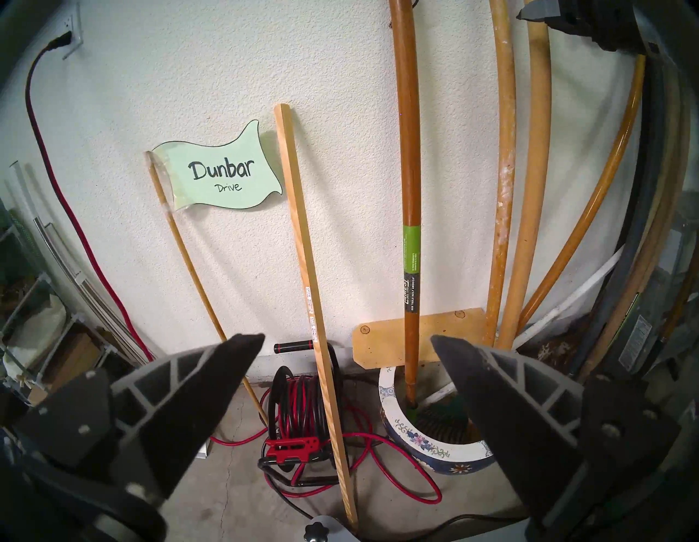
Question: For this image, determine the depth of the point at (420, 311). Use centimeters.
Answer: About 75.2 cm.

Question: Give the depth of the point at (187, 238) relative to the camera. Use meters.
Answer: Somewhere near 0.574 m.

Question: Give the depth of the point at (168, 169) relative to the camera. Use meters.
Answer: It's 0.469 m away.

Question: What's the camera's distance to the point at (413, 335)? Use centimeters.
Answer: 55.4 cm.

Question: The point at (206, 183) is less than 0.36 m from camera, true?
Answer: no

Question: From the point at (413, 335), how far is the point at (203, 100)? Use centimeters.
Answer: Somewhere around 60.0 cm.

